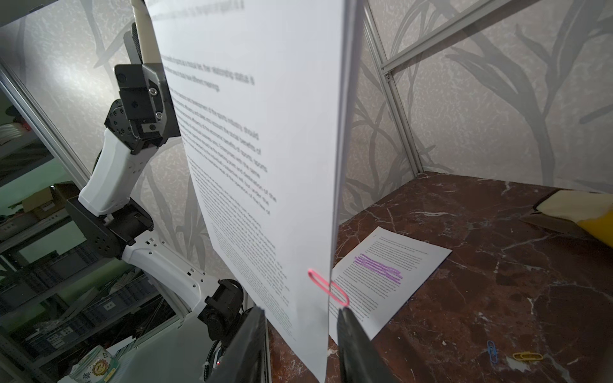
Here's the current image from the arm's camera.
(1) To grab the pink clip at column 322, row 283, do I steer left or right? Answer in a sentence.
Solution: Relative to my fingers, the pink clip at column 322, row 283 is on my right.
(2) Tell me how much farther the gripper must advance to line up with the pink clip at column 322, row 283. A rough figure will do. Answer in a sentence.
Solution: For the fingertips to be even with the pink clip at column 322, row 283, the arm must advance 1cm.
